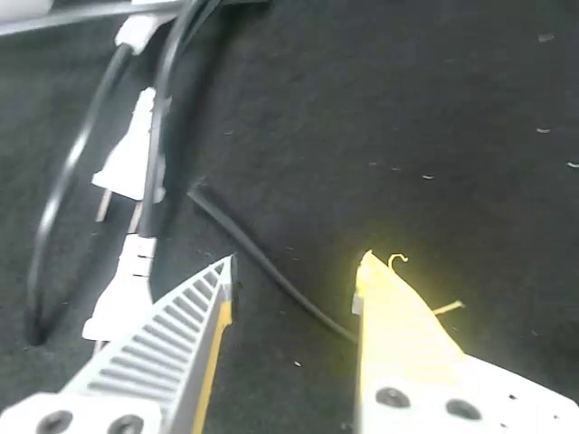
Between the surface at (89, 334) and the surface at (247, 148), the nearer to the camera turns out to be the surface at (89, 334).
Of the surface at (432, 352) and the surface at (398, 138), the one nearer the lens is the surface at (432, 352).
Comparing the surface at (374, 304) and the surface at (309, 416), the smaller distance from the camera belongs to the surface at (374, 304).
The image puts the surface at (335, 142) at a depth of 0.18 metres.
